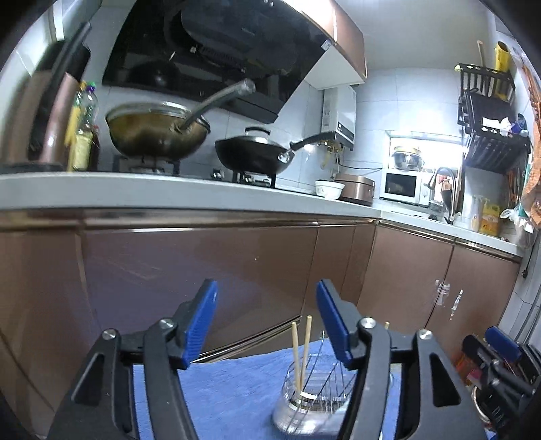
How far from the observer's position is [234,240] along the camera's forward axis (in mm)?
398

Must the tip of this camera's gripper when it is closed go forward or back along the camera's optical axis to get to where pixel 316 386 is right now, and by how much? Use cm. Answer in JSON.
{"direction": "forward", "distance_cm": 9.0}

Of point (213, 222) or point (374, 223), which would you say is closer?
point (213, 222)

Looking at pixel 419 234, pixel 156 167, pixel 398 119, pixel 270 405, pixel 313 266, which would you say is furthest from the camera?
pixel 398 119

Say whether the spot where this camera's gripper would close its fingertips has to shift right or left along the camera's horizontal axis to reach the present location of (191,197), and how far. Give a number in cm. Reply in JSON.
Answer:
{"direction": "left", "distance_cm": 12.1}

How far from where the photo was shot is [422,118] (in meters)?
1.148

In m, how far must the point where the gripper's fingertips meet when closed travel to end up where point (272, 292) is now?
0.404

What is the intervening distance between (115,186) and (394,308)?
122.8 cm

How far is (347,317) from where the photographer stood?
0.268 ft

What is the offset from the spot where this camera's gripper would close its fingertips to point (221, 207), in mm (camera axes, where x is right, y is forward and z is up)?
(-79, 224, 70)

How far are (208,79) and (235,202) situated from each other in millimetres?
687

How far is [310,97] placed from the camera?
1.266 m

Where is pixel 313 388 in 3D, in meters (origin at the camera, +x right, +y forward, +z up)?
(0.064, 0.218, -0.221)

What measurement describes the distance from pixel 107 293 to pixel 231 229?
0.255m

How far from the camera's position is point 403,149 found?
1.248 meters

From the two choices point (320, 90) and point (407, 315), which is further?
point (320, 90)

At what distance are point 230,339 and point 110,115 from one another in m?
0.648

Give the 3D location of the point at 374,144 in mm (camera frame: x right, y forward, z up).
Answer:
(893, 1474, 697)

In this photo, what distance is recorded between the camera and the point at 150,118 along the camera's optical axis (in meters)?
0.381

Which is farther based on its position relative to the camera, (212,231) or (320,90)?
(320,90)

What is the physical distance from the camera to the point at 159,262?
0.301m

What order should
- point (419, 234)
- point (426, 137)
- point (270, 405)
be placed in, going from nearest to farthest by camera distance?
1. point (270, 405)
2. point (419, 234)
3. point (426, 137)

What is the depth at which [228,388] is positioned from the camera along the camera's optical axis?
0.920ft

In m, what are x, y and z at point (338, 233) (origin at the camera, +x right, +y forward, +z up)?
(0.242, 0.686, -0.021)

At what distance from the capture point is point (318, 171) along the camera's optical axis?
1.469 metres

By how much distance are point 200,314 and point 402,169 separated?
5.514ft

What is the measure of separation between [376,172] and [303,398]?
1.671 m
